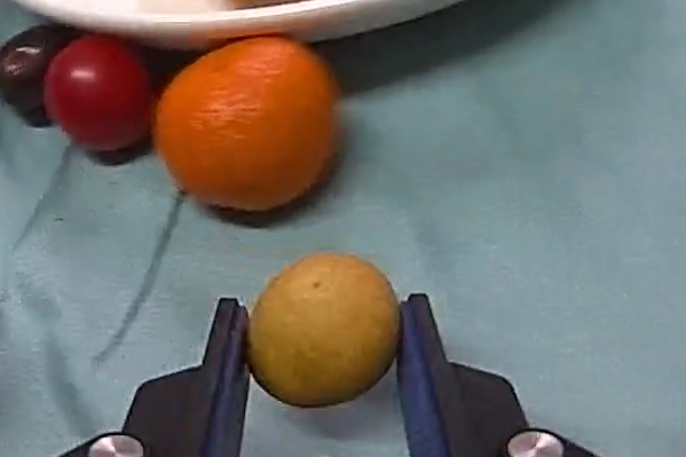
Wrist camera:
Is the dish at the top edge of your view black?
No, it's white.
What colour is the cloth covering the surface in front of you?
The cloth is a pale blue-green.
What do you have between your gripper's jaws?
A round, yellowish-brown object that looks like a small fruit is between my jaws.
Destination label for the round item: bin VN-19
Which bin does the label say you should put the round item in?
Bin VN-19
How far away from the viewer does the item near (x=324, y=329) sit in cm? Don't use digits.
eleven centimetres
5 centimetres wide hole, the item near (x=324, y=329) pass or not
yes
